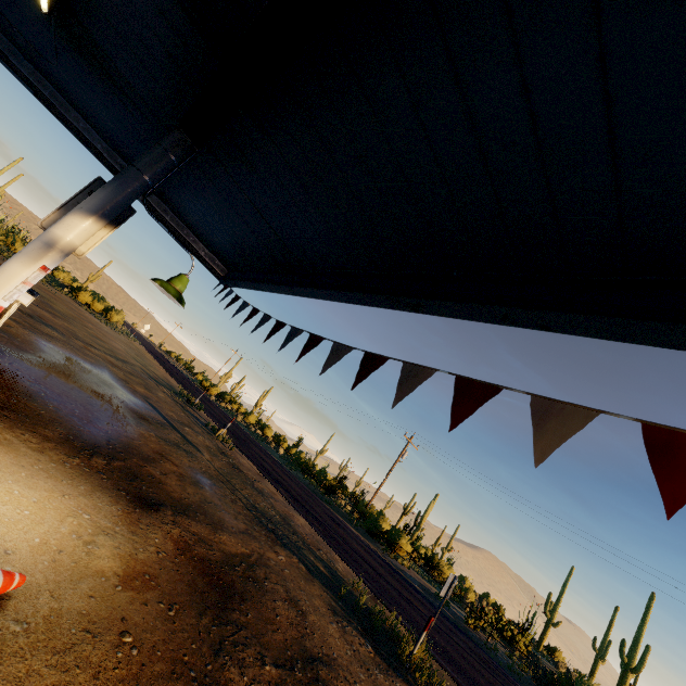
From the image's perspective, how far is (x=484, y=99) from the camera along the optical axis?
1.91 meters

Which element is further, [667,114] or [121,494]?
[121,494]

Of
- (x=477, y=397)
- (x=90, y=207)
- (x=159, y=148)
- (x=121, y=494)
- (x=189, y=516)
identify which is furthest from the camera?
(x=189, y=516)

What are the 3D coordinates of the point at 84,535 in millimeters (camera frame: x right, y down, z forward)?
(-2883, 2135, 3863)

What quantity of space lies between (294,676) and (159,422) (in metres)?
9.11

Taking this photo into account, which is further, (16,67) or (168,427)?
(168,427)

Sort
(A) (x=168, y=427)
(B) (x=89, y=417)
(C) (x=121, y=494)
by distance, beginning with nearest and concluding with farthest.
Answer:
1. (C) (x=121, y=494)
2. (B) (x=89, y=417)
3. (A) (x=168, y=427)

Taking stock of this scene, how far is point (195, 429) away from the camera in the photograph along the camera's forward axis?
14705 mm

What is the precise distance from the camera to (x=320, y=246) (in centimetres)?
441

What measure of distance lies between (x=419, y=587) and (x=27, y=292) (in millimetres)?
21736

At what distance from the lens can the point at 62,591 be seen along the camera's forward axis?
120 inches

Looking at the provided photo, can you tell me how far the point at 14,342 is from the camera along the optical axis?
8.39 meters

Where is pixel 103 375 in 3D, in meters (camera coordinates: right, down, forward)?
(-8.40, 1.10, 12.14)

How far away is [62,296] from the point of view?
30.9 metres

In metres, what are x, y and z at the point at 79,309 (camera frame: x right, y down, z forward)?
(-23.03, -2.95, 30.25)

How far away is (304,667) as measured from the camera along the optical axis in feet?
14.6

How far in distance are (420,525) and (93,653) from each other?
53842mm

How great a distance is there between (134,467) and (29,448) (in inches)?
79.5

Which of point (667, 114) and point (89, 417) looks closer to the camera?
point (667, 114)

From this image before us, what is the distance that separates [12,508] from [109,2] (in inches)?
197

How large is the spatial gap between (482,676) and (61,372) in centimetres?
1404

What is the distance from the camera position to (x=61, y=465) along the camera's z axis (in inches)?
193

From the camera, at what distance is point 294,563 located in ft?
25.0
